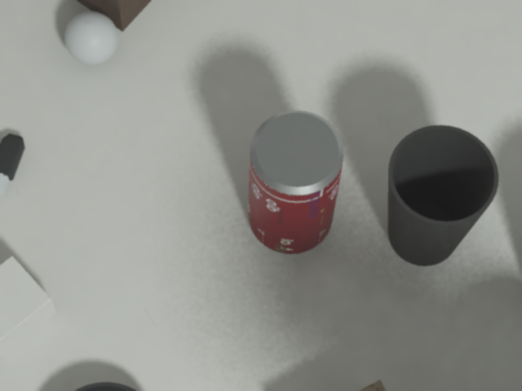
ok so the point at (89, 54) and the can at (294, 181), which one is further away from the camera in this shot The point at (89, 54)
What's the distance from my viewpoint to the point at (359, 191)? 107.5cm
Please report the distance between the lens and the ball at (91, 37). 108.0cm
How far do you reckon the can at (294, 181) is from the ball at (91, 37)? 23.8cm
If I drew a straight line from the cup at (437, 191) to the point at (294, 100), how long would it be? 14.3cm
